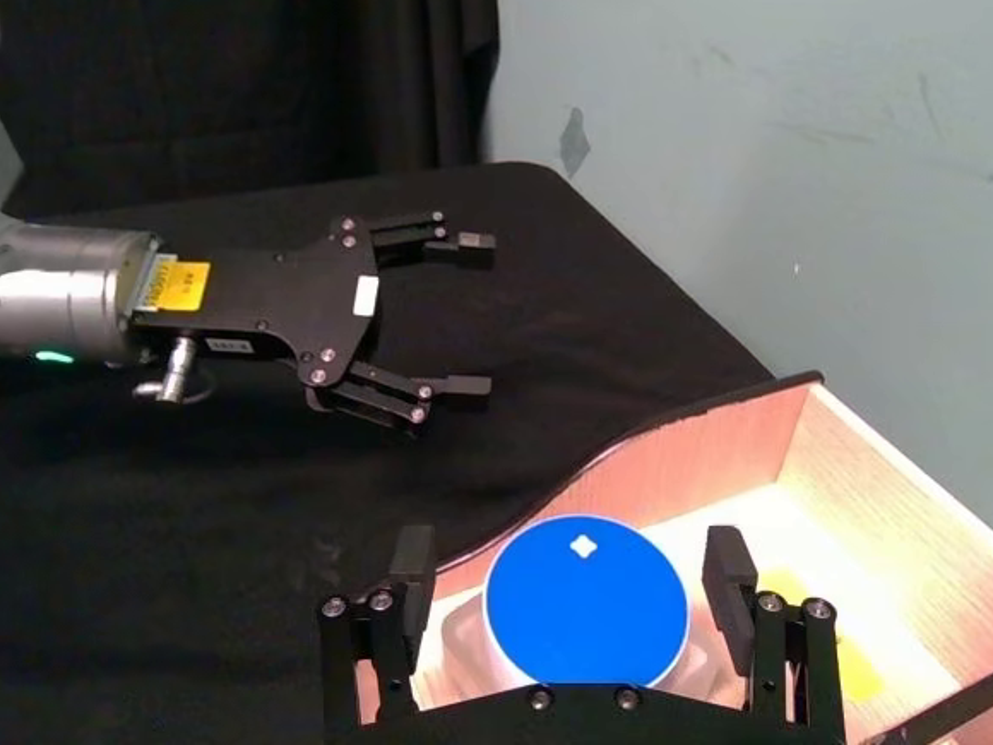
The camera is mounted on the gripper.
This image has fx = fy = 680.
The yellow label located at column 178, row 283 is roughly 2 cm across.
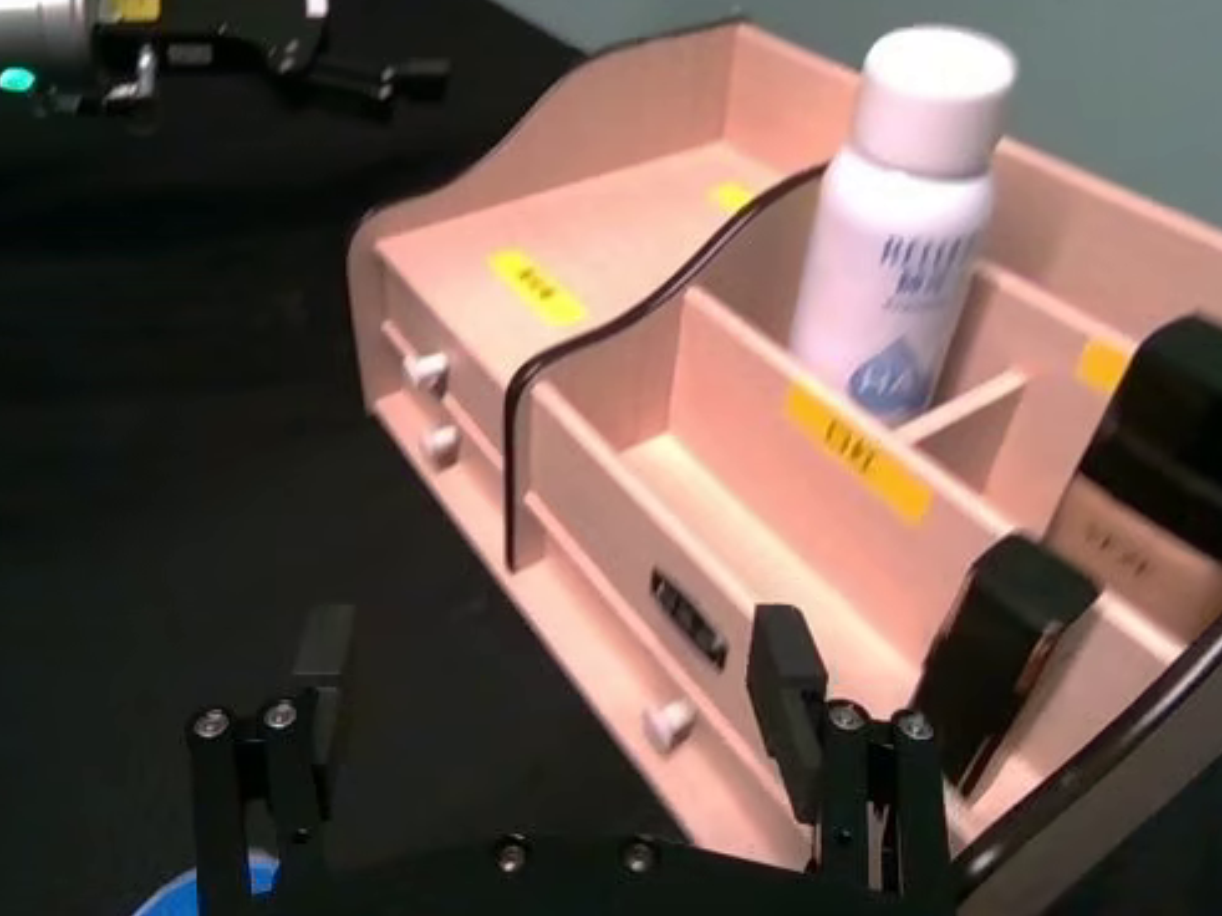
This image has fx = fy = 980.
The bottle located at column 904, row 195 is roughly 4 cm across.
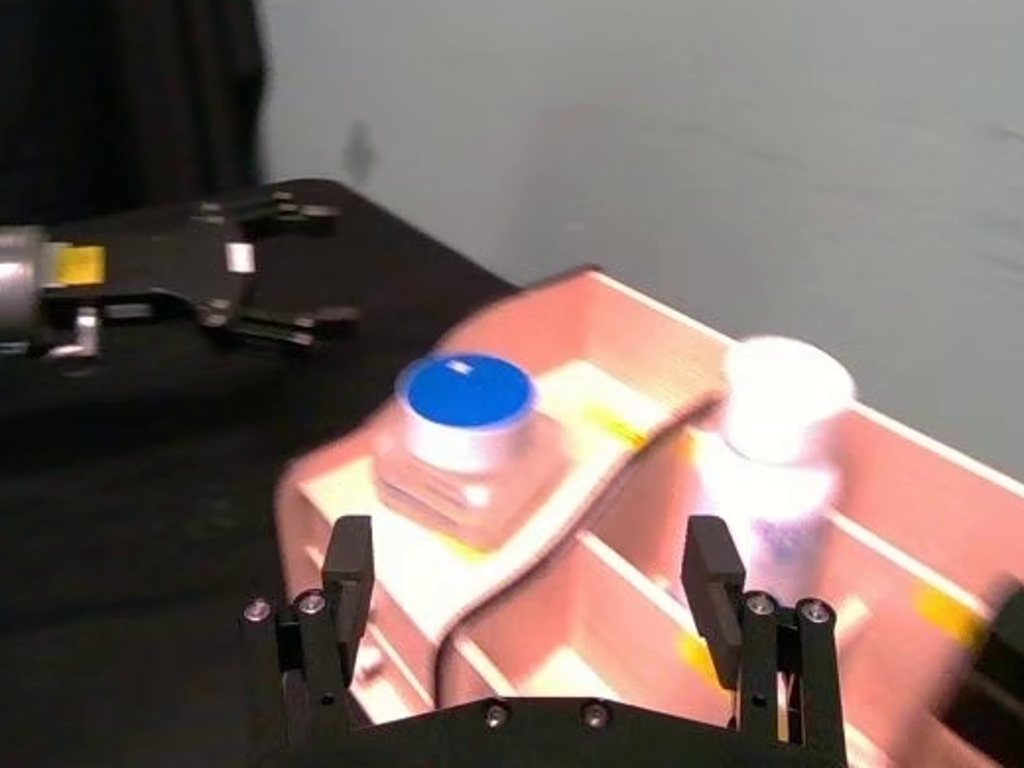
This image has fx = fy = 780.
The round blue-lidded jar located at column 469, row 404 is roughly 5 cm across.
